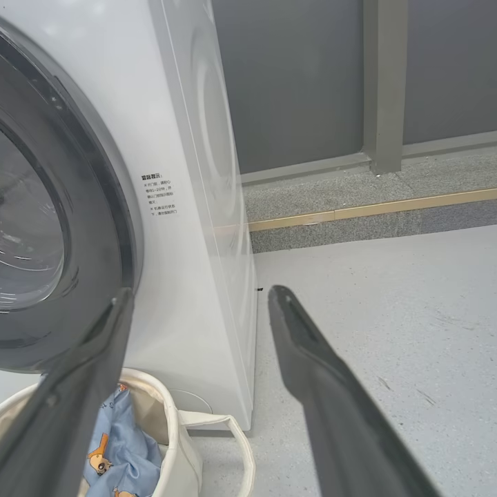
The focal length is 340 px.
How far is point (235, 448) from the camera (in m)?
0.630
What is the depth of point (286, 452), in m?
0.607
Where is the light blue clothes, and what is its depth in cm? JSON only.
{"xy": [113, 449], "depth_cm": 45.7}
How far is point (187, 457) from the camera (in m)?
0.454
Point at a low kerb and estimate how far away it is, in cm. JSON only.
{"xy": [451, 201], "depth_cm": 102.7}
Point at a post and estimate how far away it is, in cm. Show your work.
Position in the image: (382, 82)
Edges: (363, 87), (404, 87)
Span in the image = 404 - 363 = 41 px
True span ~ 14.1 cm
Depth = focal length * true span / span in the image = 340 * 14.1 / 41 = 116.9 cm
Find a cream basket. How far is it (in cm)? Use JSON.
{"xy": [175, 442], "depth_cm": 41.4}
